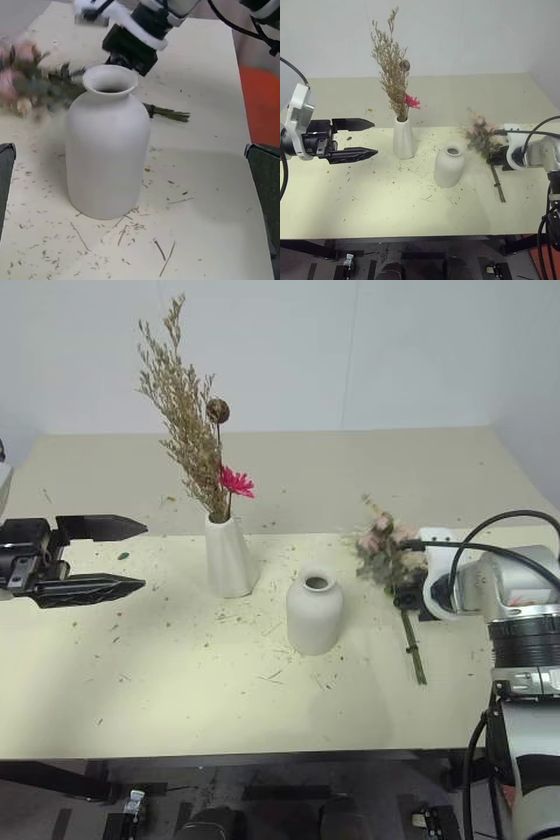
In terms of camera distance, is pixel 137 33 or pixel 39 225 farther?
pixel 137 33

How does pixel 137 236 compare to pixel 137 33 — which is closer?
pixel 137 236

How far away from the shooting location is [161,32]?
1.307ft

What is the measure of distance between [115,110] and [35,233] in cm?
14.0

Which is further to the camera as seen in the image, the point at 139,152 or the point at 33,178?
the point at 33,178

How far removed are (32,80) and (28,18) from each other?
0.324m

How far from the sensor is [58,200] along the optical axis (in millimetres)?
349

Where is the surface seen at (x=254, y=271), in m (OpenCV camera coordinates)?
(0.097, 0.112, 0.316)

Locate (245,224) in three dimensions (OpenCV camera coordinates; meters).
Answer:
(0.100, 0.081, 0.354)

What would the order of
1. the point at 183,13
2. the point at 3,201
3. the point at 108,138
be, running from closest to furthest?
the point at 3,201 < the point at 108,138 < the point at 183,13

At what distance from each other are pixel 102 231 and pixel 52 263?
5.5cm

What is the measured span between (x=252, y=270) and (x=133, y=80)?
19.1 cm

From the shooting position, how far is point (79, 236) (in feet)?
1.055

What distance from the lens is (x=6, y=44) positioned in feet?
1.435

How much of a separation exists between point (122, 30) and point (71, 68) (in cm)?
17.9

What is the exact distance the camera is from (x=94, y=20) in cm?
39.0

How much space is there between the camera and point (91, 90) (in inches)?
10.57

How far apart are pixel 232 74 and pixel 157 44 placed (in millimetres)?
220

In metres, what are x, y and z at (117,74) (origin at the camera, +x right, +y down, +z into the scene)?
(-0.019, -0.055, 0.295)

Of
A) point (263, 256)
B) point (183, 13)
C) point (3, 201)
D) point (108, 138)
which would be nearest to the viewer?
point (3, 201)

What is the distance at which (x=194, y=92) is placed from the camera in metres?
0.530

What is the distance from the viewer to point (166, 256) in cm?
31.8

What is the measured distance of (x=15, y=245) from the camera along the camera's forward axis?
0.306m
